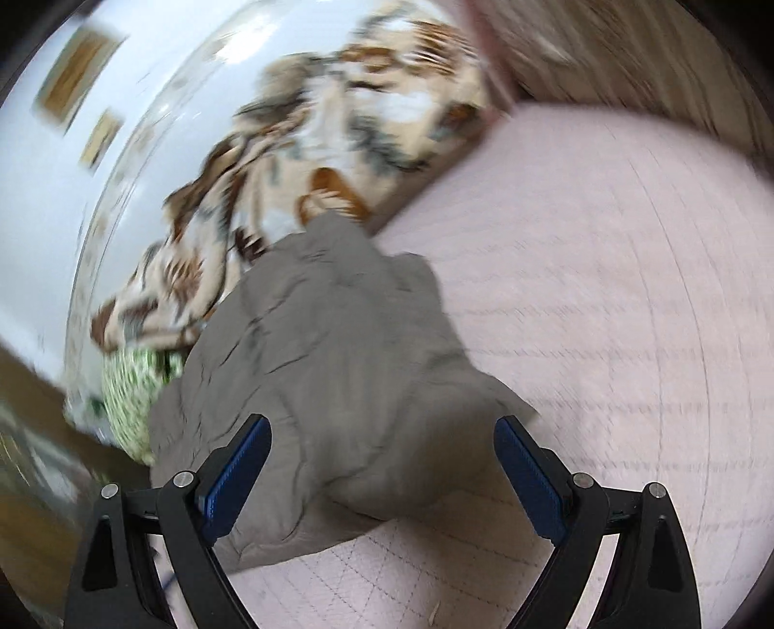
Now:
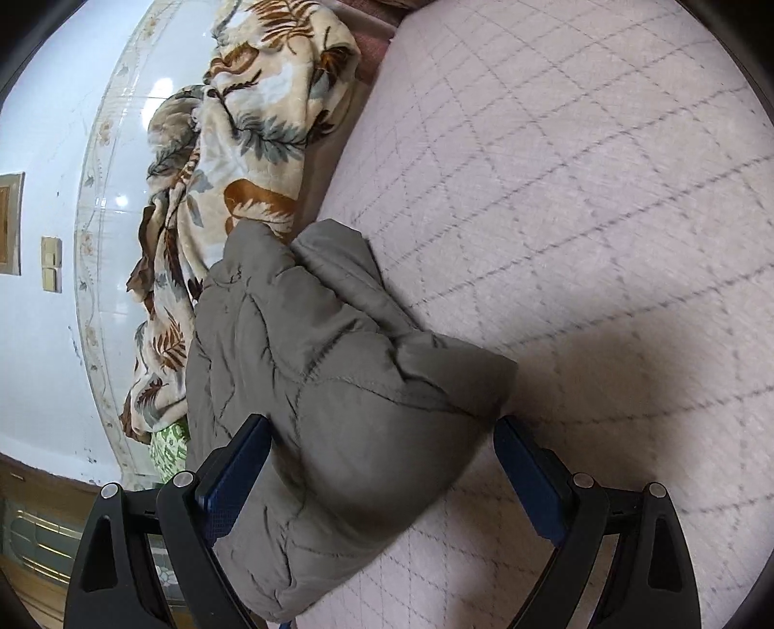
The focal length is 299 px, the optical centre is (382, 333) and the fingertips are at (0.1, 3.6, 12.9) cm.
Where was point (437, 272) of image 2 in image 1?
[494, 336]
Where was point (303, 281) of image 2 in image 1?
[392, 298]
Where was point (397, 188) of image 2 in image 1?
[478, 258]
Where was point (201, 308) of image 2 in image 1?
[257, 266]
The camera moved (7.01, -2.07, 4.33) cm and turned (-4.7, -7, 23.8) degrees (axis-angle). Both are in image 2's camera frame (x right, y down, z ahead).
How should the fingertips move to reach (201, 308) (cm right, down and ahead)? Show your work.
In image 1: (257, 266)
Lens distortion: too large to triangulate
Depth ≈ 26.8 cm
Right of the camera ≈ -18.7 cm
Down from the camera ≈ -2.5 cm
From the fingertips = (right, down, depth) - fingertips = (-18.7, -2.5, 26.8) - (0.1, 3.6, 12.9) = (-18.8, -6.1, 13.9) cm
If I closed now, would that point be between the fingertips? no
